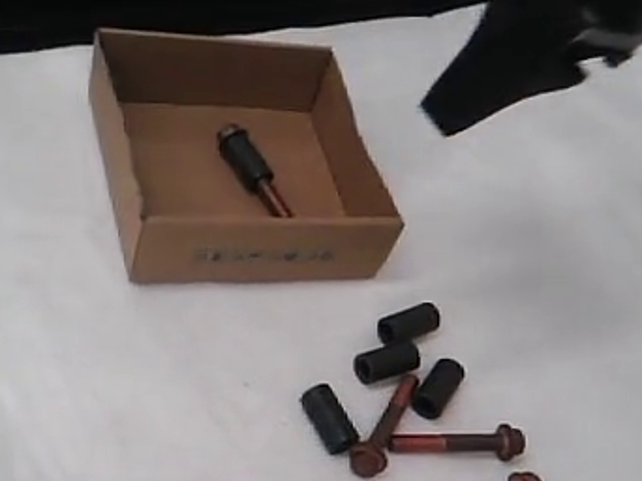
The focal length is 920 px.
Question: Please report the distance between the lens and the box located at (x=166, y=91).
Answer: 56.7 cm

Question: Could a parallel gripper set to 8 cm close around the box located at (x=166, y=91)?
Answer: no

